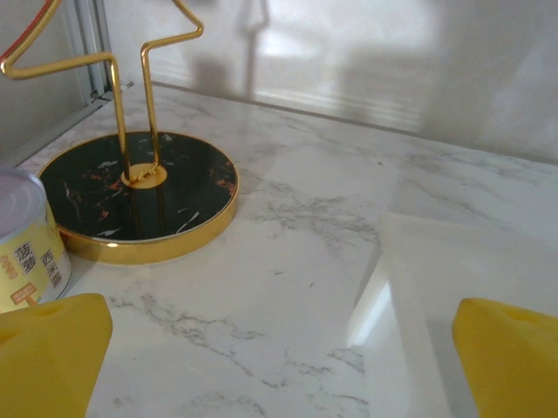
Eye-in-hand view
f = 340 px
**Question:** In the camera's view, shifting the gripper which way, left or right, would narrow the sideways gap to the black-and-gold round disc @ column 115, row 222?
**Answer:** left

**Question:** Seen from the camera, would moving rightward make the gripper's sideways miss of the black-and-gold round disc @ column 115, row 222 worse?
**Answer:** yes

